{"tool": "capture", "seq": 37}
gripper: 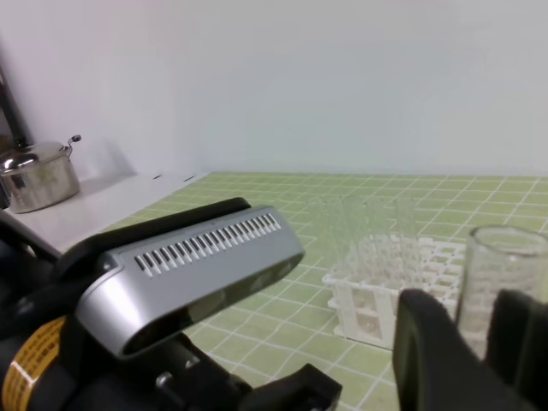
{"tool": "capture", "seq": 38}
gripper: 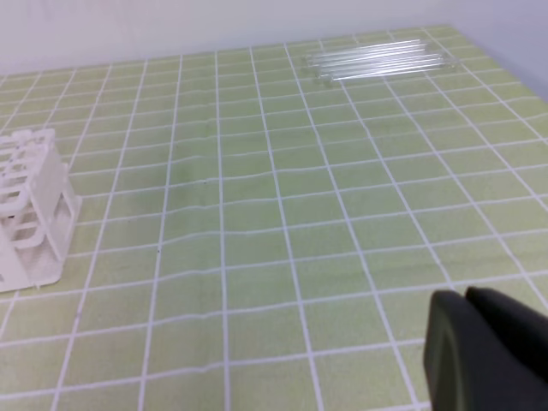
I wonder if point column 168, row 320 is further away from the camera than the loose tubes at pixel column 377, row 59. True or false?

False.

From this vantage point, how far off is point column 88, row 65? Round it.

71 centimetres.

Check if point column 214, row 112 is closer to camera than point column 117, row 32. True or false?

True.

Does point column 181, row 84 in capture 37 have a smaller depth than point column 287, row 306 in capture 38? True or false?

False.

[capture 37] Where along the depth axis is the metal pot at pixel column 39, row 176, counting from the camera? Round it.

140 centimetres.

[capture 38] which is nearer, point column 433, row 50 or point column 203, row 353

Point column 203, row 353.

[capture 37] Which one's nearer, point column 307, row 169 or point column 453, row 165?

Point column 453, row 165.

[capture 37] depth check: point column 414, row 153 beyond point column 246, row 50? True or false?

False.

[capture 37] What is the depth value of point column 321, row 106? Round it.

99 centimetres.

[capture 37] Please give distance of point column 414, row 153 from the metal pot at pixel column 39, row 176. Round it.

99 centimetres.

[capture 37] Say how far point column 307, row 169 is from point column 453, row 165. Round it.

31 centimetres.

